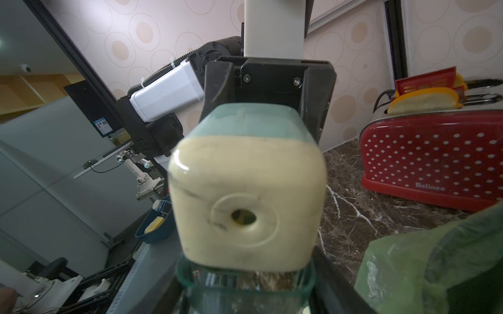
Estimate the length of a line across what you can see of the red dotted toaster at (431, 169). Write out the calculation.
Real size ≈ 18.5 cm
Edges: (431, 112), (431, 203)
Size in the image = 203 − 112 = 91 px
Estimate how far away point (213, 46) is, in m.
0.216
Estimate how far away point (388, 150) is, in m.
0.382
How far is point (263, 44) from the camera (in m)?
0.150
